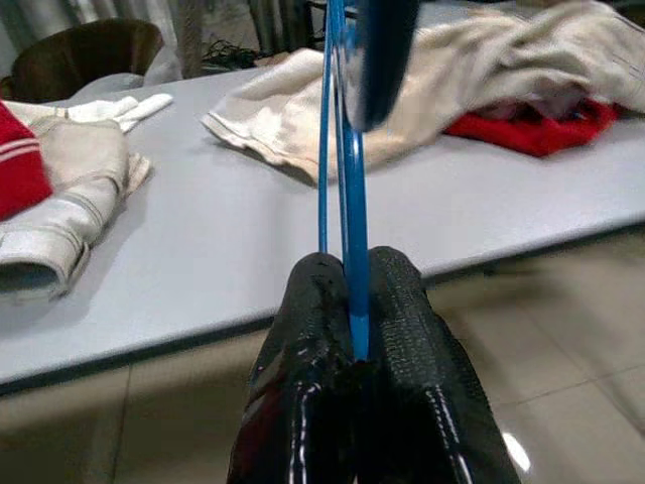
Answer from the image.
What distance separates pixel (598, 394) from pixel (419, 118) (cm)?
about 84.6 cm
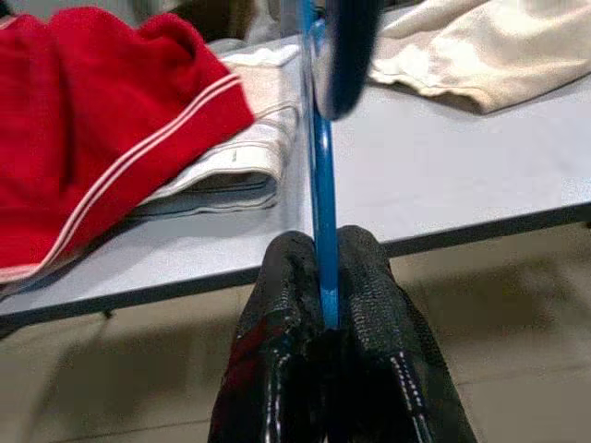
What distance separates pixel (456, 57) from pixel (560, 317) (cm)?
about 77.4 cm
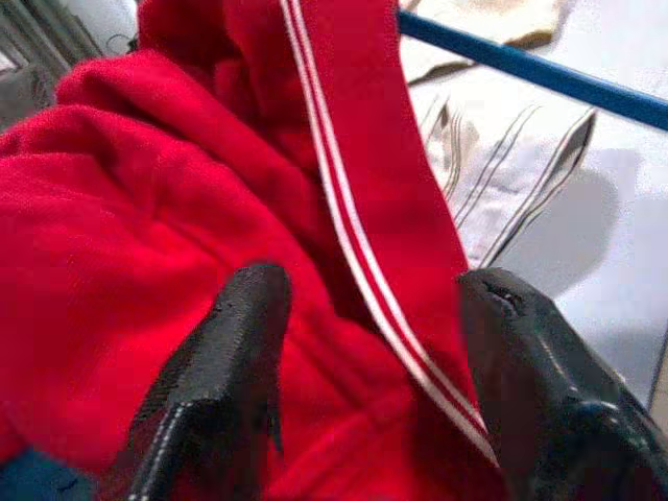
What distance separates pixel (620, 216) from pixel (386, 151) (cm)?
about 18.5 cm
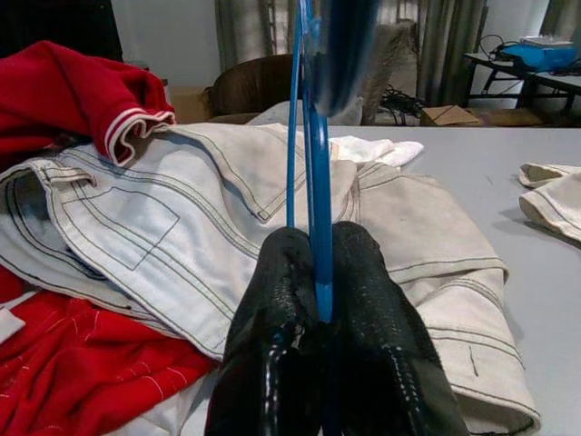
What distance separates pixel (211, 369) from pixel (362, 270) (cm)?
about 18.9 cm
